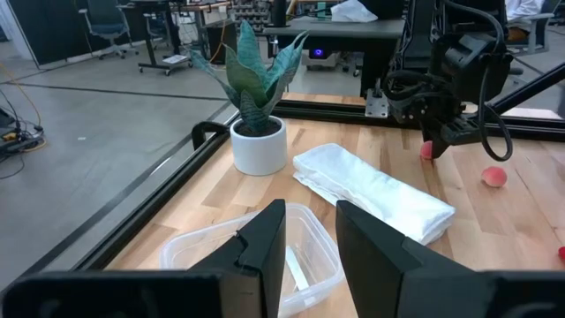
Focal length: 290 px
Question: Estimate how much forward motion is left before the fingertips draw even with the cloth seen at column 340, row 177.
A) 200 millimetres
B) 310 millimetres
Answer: B

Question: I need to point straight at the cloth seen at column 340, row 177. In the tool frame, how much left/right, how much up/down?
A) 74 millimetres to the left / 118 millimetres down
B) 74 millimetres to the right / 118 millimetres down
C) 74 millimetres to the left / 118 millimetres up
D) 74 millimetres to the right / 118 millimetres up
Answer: B

